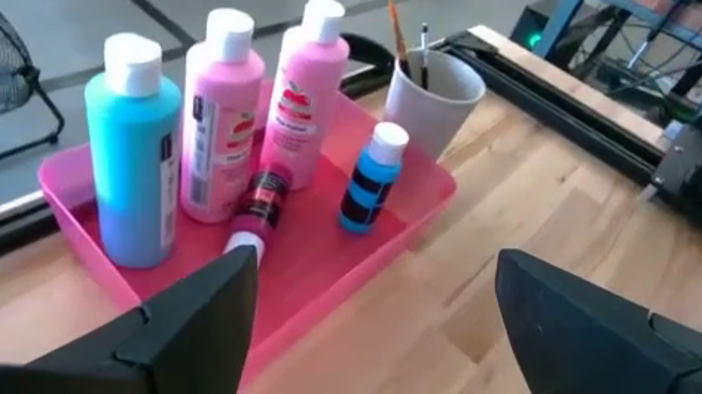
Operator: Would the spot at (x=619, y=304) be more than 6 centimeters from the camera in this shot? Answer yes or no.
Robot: Yes.
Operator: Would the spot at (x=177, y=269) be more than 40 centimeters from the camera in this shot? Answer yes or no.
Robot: No.
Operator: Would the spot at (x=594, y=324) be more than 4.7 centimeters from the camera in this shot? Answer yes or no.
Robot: Yes.
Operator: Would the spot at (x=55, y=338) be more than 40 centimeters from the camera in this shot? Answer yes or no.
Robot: No.
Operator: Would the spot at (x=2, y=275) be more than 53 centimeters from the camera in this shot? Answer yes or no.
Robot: No.
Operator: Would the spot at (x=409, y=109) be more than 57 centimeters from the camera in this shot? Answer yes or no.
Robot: No.
